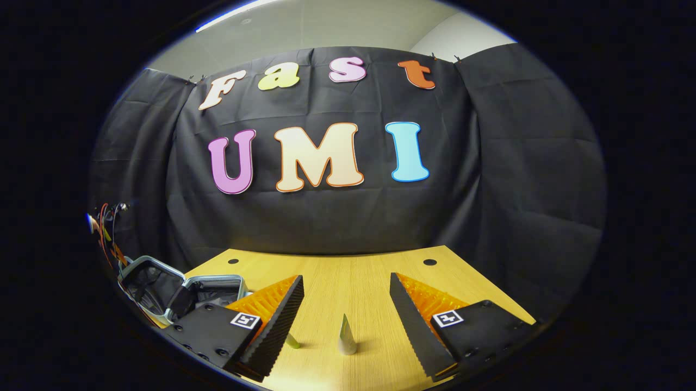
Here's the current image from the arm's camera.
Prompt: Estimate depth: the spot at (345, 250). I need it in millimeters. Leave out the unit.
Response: 764

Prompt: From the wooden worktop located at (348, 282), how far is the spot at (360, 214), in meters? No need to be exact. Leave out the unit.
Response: 0.33

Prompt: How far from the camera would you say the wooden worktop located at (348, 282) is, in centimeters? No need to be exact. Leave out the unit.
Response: 55

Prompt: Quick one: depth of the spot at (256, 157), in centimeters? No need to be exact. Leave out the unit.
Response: 73

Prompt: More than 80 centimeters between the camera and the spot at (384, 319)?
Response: No.

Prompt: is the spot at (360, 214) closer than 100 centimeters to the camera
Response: Yes.

